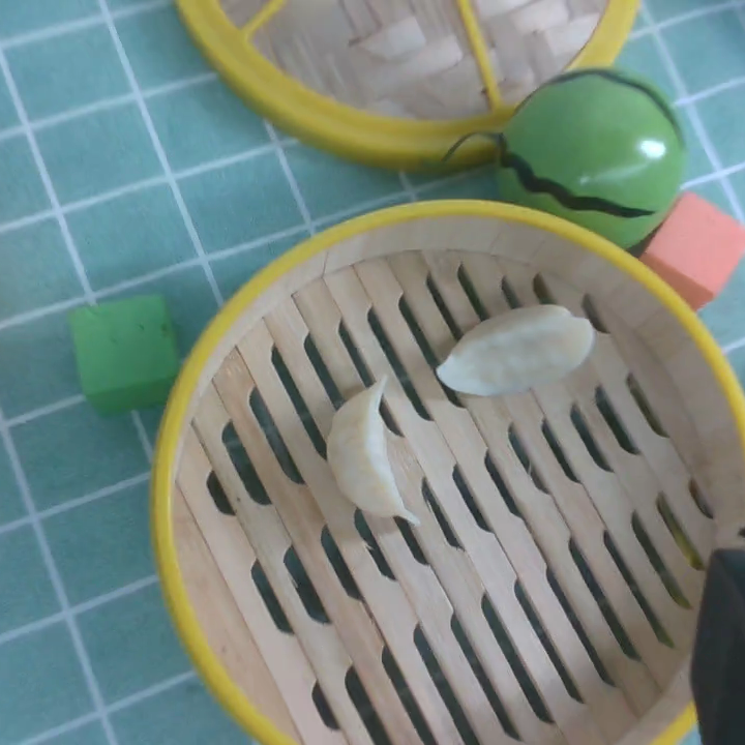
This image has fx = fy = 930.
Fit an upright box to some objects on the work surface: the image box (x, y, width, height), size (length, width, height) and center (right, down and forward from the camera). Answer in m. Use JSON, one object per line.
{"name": "green round vegetable", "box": [497, 68, 189, 183], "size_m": [0.070, 0.057, 0.086], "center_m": [0.083, -0.079, 0.393]}

